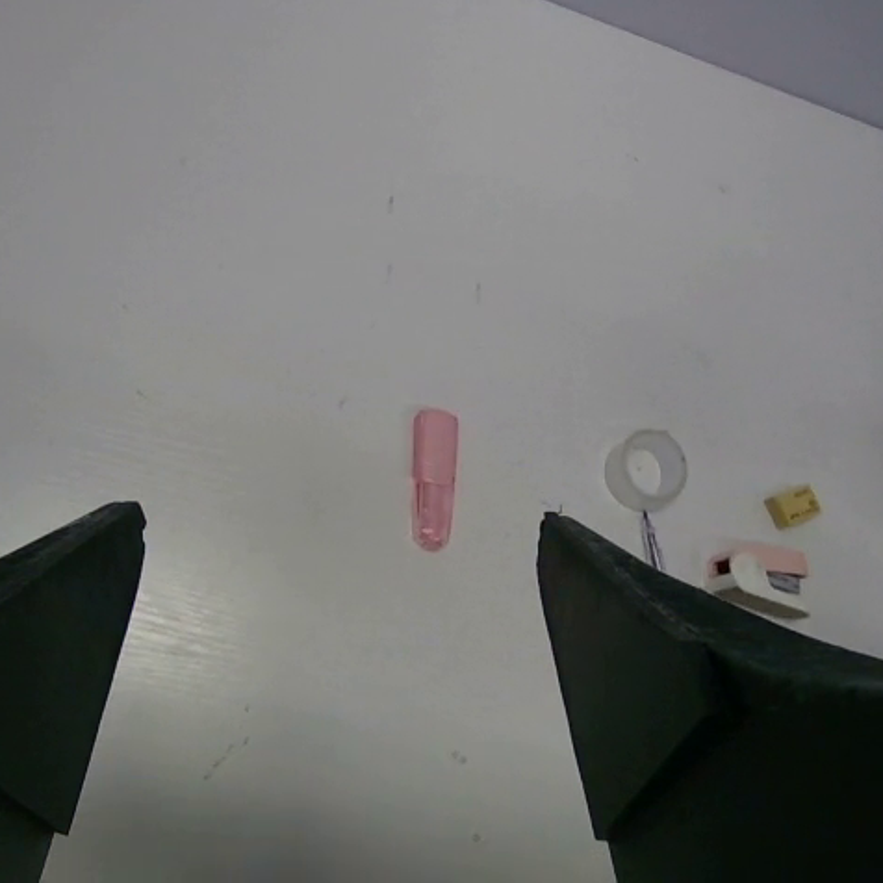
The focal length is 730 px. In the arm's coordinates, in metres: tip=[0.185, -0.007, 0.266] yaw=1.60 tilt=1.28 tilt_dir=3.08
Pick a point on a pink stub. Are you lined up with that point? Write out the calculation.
Pink stub: at (436, 429)
Where the gripper would land if lowered straight down: (221, 653)
Gap right in the picture ≈ 0.117 m
Gap up in the picture ≈ 0.134 m
Picture right, in the arm's axes = (cos(yaw), sin(yaw)) = (cos(1.60), sin(1.60)) = (-0.029, 1.000)
Picture up, in the arm's axes = (-sin(yaw), cos(yaw)) = (-1.000, -0.029)
Move = gap right × picture right + gap up × picture up = 0.117 × (-0.029, 1.000) + 0.134 × (-1.000, -0.029) = (-0.137, 0.113) m
Goal = tip + move = (0.185, -0.007) + (-0.137, 0.113) = (0.048, 0.106) m
Length of the move = √((-0.137)² + 0.113²) = 0.178 m
Lined up (within 0.02 m)? 0.178 ≥ 0.02, so no
